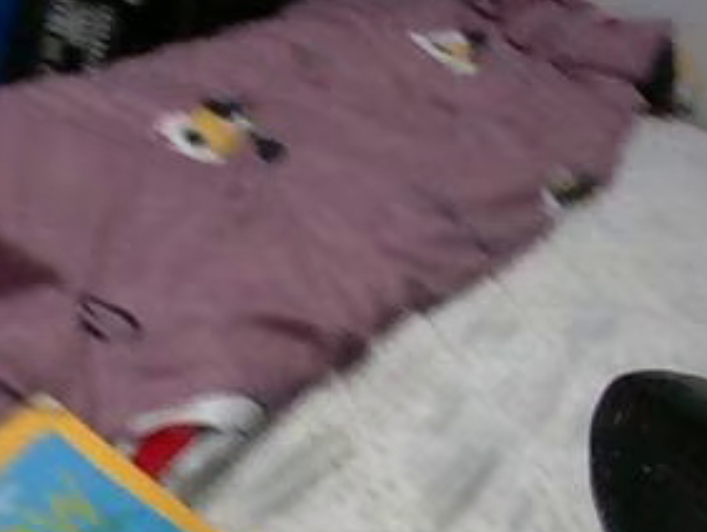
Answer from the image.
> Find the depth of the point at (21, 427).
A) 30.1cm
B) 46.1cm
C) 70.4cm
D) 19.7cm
B
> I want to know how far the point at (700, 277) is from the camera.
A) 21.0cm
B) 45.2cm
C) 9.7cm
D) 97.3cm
D
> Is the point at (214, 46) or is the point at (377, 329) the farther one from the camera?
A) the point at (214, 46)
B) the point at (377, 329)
A
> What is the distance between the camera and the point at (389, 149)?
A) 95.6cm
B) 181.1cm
A
